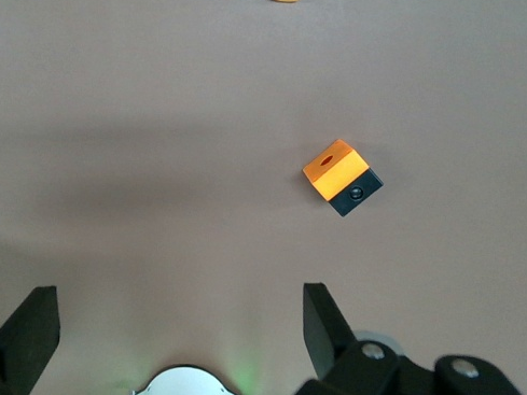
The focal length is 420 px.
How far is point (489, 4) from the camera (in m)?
0.57
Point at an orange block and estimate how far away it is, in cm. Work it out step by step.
Position in the image: (336, 168)
Endpoints: (313, 186), (355, 152)
Size in the image = √((355 − 313)² + (186 − 152)²) = 54 px
Real size ≈ 7.1 cm
Depth = focal length × real size / size in the image = 420 × 7.1 / 54 = 55.2 cm
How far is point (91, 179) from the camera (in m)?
0.64
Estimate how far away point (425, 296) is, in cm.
66.2
